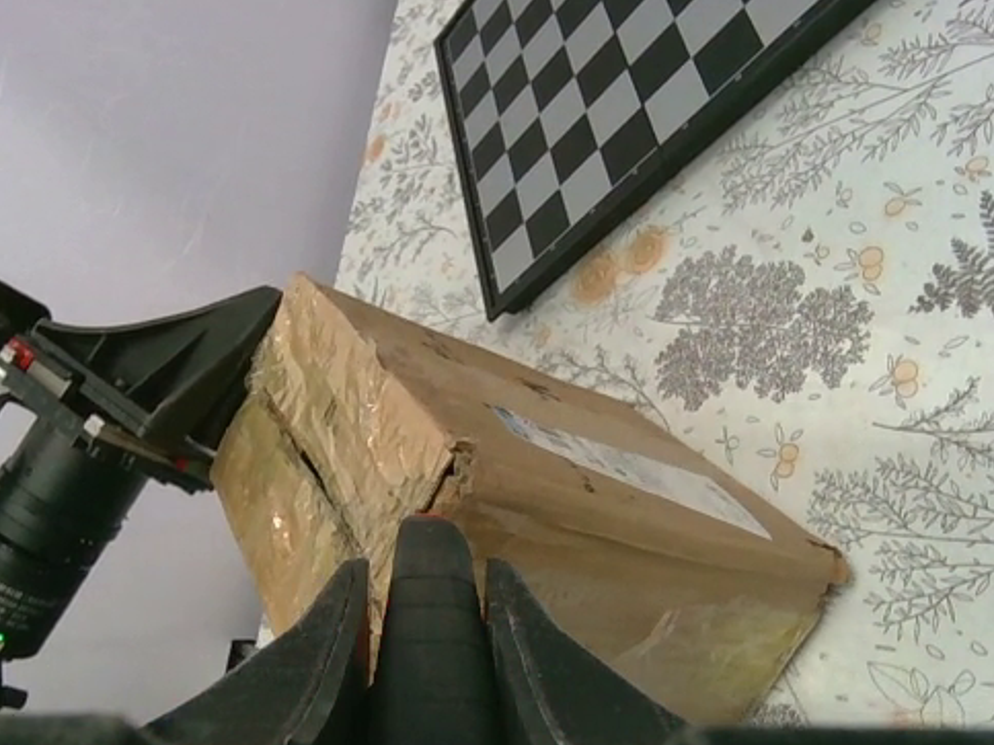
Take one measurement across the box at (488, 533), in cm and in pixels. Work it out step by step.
True size ≈ 26.3 cm
Opposite edges: (228, 430), (792, 653)
Size in the image = √((792 − 228)² + (653 − 430)²) = 606 px
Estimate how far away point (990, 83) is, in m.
0.338
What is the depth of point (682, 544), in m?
0.271
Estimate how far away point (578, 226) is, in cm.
50.1
